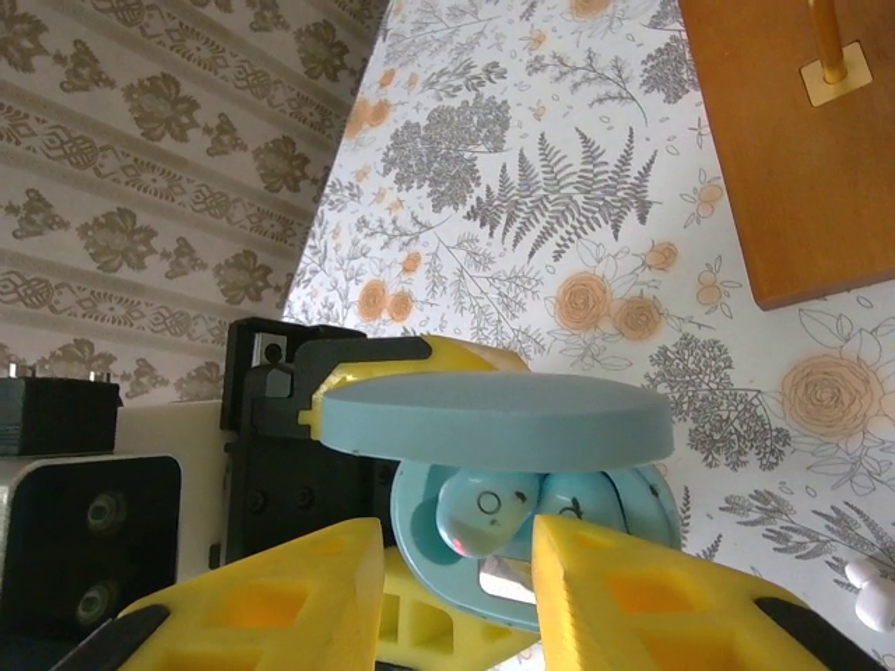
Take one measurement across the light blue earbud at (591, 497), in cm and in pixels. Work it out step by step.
Real size ≈ 1.4 cm
Endpoints: (541, 487), (619, 503)
Apparent size = √((619 − 541)² + (503 − 487)²) = 80 px
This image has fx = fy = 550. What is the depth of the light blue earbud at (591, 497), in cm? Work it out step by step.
Depth = focal length × real size ÷ apparent size = 550 × 1.4 ÷ 80 = 9.6 cm
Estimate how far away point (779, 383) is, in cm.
27.5
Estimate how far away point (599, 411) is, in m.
0.071
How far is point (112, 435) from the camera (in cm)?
12.5
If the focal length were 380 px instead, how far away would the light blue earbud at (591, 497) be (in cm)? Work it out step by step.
Depth = focal length × real size ÷ apparent size = 380 × 1.4 ÷ 80 = 6.7 cm
